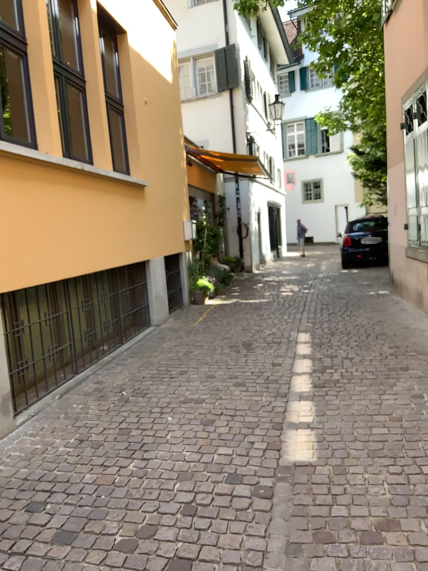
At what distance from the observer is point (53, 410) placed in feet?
12.6

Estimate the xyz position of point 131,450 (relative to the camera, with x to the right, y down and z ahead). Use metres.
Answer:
(-0.54, 1.07, 3.08)

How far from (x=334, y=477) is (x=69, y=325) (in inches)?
119

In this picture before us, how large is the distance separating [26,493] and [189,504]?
94 centimetres

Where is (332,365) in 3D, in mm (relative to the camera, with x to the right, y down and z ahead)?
(1119, 782, 4562)

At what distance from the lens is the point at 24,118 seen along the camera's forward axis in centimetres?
415

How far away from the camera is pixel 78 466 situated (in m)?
2.92

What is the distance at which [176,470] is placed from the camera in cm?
280

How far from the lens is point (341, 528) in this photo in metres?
2.21

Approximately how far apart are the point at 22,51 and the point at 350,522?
4372mm

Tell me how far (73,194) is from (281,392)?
270 centimetres

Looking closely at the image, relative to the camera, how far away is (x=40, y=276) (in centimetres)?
395

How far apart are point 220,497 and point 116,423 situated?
126 centimetres

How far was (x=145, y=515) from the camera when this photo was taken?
7.84ft

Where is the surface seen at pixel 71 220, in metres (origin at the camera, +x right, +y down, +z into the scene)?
(-1.36, -0.60, 4.54)

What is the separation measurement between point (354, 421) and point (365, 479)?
0.74m

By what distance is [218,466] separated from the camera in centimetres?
283

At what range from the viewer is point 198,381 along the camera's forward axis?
14.4ft
